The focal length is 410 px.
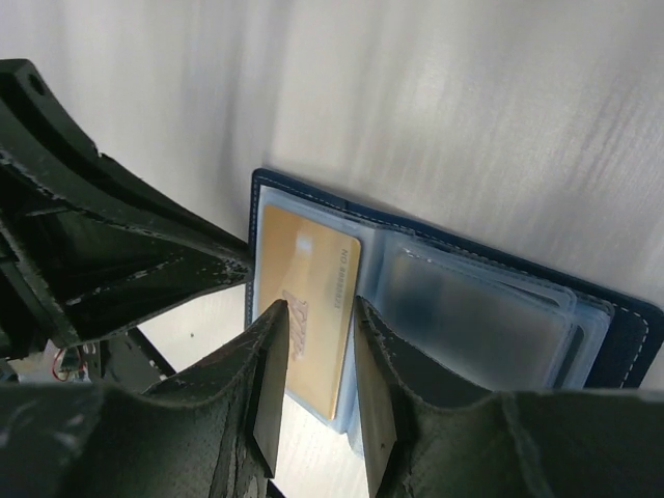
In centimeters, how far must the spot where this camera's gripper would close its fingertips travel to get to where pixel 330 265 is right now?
2.1

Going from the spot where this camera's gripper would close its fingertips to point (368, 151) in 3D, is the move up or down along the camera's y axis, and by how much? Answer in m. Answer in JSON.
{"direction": "up", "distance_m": 0.057}

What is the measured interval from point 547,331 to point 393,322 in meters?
0.05

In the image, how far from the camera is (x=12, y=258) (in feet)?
0.46

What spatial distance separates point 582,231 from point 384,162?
6.7 centimetres

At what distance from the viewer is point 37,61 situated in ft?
1.21

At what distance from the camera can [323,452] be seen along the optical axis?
203 millimetres

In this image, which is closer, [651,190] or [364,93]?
[651,190]

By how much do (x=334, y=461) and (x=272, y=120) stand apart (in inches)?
6.45

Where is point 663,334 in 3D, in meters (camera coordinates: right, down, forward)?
(0.083, 0.021, 0.101)

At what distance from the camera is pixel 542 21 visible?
105 mm

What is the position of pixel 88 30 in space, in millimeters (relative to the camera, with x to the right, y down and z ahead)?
(-173, -158, 286)

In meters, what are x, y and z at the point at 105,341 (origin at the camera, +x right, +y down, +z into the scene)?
(-0.214, 0.084, 0.381)

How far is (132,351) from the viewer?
1.133 ft

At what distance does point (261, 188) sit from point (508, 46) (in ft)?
0.38

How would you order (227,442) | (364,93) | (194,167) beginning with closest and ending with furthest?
(227,442)
(364,93)
(194,167)

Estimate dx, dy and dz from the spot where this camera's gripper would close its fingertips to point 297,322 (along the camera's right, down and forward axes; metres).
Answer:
(-0.012, 0.011, 0.033)

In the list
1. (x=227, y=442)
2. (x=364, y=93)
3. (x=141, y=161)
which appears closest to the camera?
(x=227, y=442)

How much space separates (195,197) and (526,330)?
18.5 centimetres

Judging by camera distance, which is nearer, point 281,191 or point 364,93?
point 364,93

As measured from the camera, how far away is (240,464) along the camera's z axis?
0.07m

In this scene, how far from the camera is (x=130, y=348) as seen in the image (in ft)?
1.14

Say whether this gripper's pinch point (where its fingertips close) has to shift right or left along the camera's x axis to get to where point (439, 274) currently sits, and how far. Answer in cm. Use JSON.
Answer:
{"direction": "right", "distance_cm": 4.0}

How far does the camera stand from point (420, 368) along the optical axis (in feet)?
0.28

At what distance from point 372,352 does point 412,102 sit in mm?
84

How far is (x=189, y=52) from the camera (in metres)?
0.21

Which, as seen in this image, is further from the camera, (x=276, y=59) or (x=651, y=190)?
(x=276, y=59)
